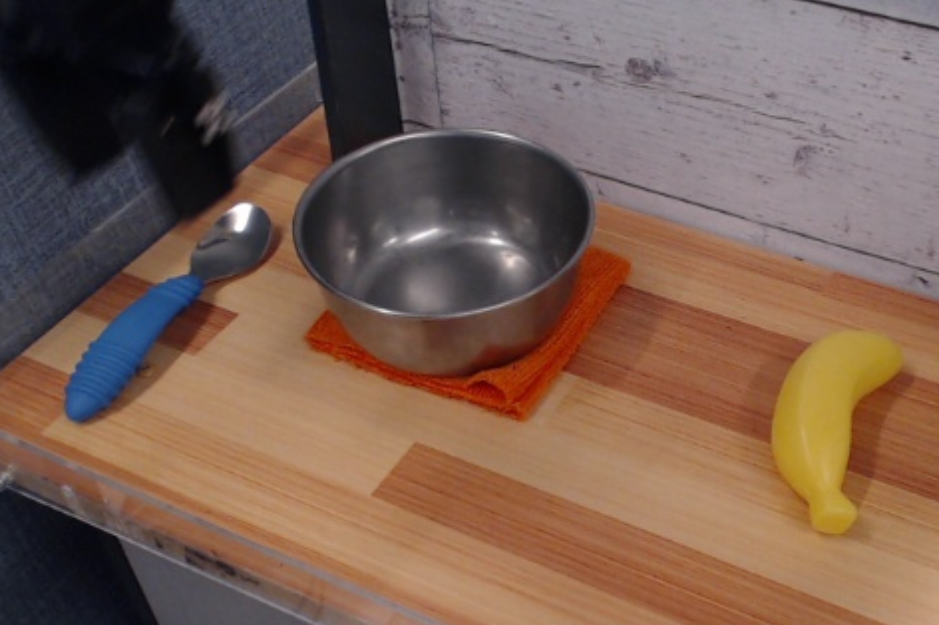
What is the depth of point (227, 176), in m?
0.41
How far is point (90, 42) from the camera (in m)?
0.37
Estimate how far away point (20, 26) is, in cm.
38.3
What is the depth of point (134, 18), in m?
0.38
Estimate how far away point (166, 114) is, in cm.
37.4
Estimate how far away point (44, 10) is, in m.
0.37
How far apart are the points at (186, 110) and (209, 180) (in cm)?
4.0
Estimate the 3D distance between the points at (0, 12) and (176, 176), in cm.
7.7
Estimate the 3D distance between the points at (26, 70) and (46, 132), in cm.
2.3
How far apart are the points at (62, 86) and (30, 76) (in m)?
0.01
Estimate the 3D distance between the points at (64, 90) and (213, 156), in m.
0.06
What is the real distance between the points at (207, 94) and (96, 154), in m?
0.08
